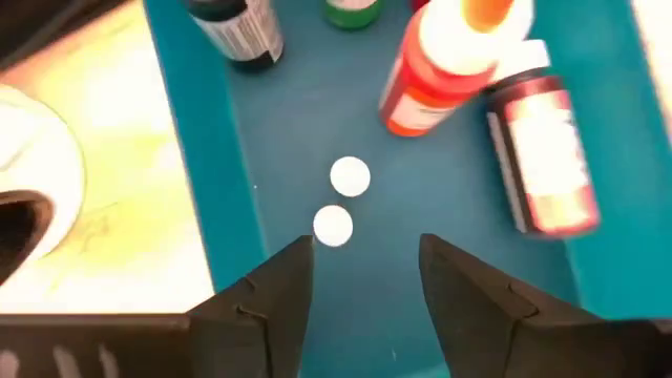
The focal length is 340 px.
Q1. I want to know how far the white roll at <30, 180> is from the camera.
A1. Its depth is about 18.3 centimeters.

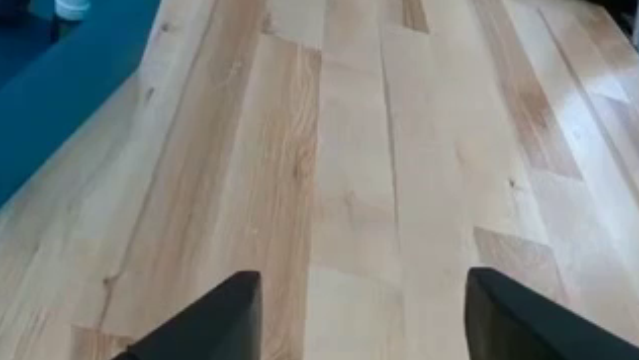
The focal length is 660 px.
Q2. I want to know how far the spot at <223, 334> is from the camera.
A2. Its depth is about 7.9 centimeters.

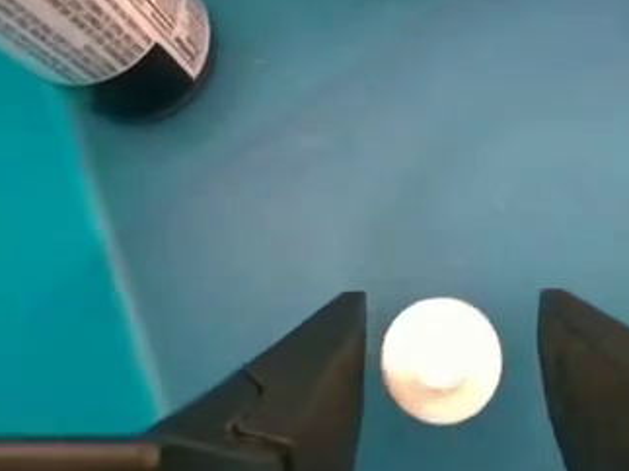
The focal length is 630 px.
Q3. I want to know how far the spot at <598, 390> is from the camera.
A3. Its depth is about 7.6 centimeters.

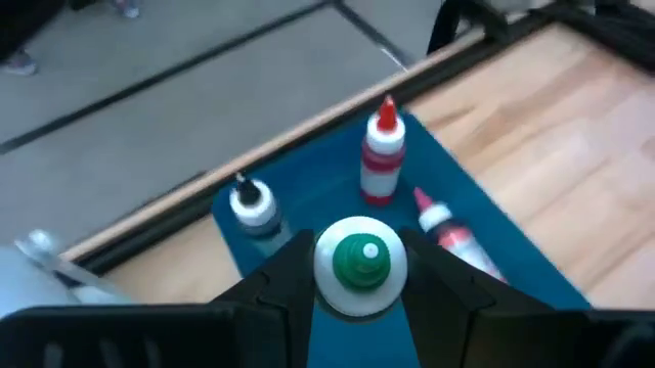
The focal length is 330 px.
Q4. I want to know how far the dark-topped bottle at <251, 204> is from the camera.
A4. Its depth is about 21.7 centimeters.

